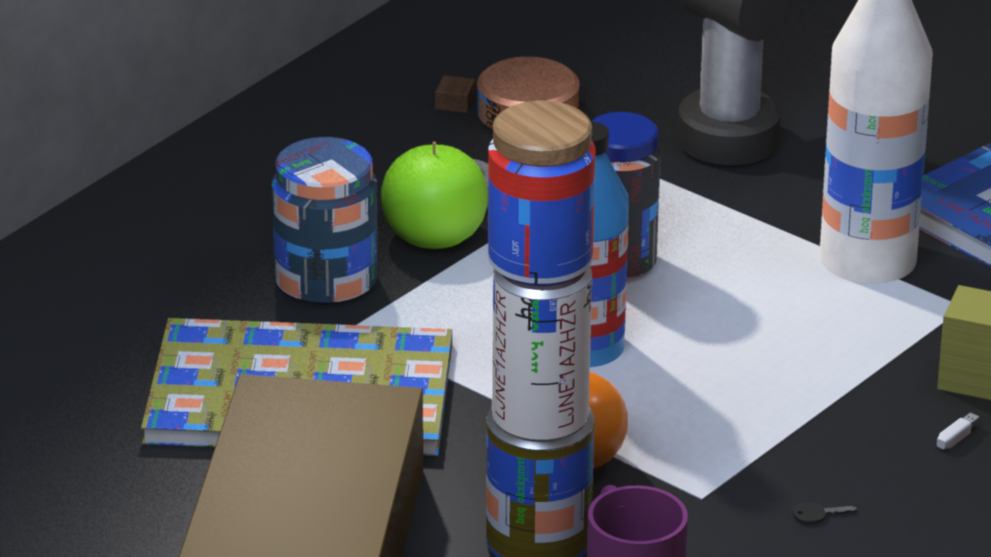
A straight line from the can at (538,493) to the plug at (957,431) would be 1.2 feet long.
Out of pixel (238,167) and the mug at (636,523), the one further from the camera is pixel (238,167).
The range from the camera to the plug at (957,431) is 9.1 feet.
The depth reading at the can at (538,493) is 8.5 feet.
